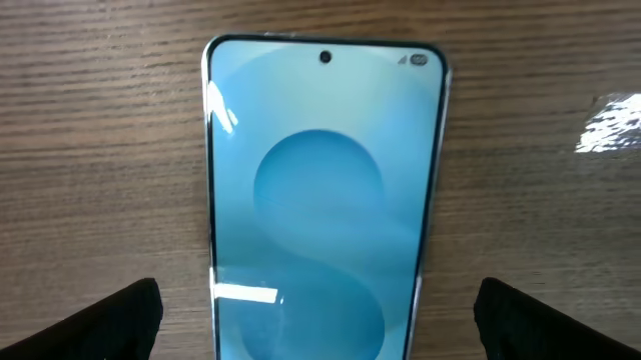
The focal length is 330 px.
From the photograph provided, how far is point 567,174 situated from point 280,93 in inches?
3.77

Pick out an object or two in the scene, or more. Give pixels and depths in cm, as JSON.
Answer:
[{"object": "phone", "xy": [326, 190], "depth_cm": 10.2}]

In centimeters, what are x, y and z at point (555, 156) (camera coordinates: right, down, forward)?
(7.6, -0.8, 10.4)

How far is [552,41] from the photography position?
9.5 centimetres

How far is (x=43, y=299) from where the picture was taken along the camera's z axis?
12.1 cm

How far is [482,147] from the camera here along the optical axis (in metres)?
0.103

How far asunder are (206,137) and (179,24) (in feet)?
0.113

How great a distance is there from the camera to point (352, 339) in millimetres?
117

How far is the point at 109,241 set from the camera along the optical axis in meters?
0.114

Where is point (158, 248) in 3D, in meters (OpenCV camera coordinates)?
(-0.058, 0.024, 0.115)

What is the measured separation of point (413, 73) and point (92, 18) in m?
0.097

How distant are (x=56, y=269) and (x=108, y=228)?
0.028 meters

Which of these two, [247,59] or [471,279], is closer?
[247,59]

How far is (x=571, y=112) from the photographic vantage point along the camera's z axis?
0.328ft

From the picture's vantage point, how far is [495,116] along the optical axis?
101 mm

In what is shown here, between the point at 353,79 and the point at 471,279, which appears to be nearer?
the point at 353,79

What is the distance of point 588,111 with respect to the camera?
100 millimetres
